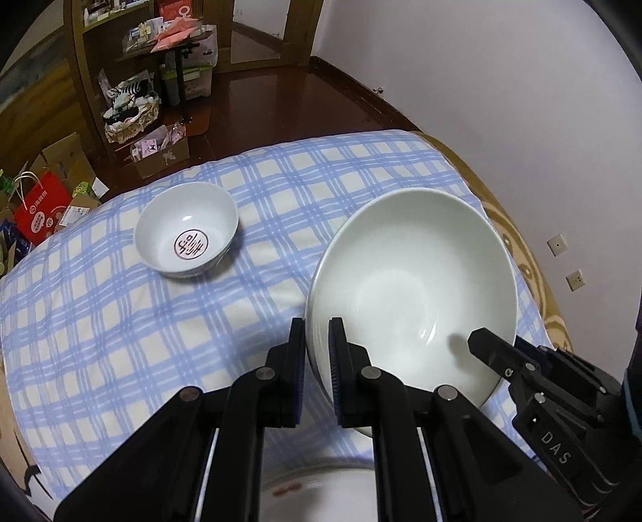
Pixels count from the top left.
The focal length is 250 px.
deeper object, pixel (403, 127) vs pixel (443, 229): pixel (403, 127)
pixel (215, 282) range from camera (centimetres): 24.0
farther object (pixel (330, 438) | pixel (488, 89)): pixel (488, 89)
